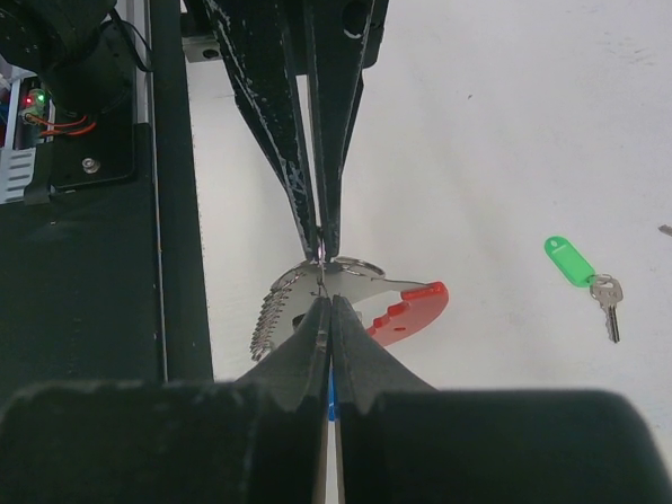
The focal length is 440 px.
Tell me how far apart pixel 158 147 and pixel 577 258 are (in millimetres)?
376

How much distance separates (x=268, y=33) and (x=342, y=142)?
0.038 meters

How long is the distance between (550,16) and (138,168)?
0.464 meters

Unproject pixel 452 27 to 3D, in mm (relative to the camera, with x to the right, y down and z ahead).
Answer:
(126, -243, 476)

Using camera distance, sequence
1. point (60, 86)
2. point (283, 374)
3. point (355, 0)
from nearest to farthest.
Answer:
point (283, 374) < point (355, 0) < point (60, 86)

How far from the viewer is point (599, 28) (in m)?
0.480

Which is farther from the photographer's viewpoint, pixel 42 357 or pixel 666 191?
pixel 666 191

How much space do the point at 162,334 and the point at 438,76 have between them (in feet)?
1.158

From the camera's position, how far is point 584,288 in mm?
348

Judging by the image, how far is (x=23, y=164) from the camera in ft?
1.248

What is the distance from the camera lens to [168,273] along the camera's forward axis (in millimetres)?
348

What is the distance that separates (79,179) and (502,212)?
1.182 ft

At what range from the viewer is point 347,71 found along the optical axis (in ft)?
0.424

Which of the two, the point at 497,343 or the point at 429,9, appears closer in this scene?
the point at 497,343

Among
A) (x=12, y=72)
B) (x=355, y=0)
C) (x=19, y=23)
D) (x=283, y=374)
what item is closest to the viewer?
(x=283, y=374)

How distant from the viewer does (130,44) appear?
15.98 inches

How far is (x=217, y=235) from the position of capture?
0.361 m

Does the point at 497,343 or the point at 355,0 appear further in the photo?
the point at 497,343

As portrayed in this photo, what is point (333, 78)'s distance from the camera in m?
0.130

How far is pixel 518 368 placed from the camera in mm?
320

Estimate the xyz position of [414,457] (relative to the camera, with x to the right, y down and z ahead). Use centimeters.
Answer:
(0.5, 1.4, 3.0)

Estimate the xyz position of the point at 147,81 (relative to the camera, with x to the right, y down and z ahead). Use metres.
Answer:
(-0.183, -0.165, 0.426)

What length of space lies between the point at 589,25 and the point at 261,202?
1.356ft
